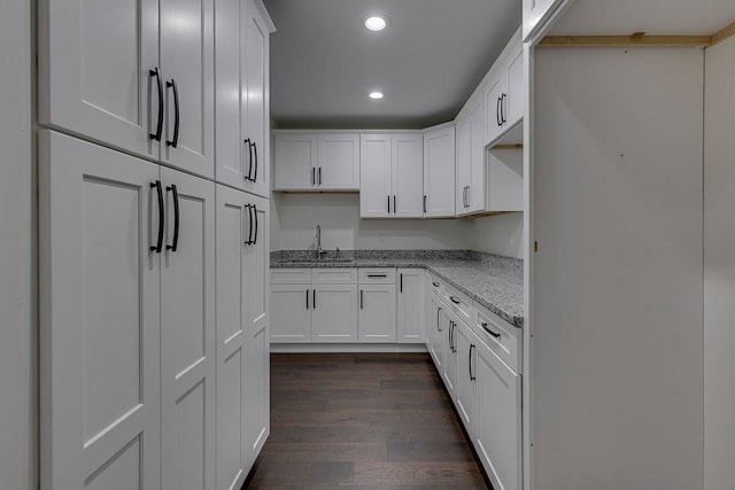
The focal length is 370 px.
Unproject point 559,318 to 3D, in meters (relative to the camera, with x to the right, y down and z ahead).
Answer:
(0.70, 0.27, 1.34)

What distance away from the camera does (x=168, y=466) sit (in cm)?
104

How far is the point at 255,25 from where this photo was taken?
1.74 m

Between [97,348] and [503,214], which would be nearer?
[97,348]

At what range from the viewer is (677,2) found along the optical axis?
113 cm

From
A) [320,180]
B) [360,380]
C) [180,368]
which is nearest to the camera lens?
[180,368]

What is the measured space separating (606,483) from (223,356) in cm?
150

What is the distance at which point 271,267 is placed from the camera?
366 cm

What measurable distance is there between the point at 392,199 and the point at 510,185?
1549mm

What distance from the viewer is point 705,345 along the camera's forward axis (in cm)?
131

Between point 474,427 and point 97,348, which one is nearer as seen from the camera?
point 97,348

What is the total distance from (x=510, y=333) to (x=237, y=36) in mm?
1644

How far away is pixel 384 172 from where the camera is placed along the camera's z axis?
4.06m

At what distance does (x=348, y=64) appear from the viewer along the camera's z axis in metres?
2.80

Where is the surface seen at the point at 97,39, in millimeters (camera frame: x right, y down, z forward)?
(-554, -421, 750)

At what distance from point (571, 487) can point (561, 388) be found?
14.1 inches

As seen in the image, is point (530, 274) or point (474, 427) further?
point (474, 427)

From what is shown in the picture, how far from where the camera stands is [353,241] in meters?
4.41

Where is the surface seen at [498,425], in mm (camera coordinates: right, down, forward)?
(565, 774, 1571)

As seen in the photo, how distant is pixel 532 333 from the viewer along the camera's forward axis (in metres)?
1.33

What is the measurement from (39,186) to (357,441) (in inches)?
80.5

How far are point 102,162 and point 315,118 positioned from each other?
3.51 meters

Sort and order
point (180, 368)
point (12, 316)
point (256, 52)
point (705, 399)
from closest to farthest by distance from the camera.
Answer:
point (12, 316) < point (180, 368) < point (705, 399) < point (256, 52)
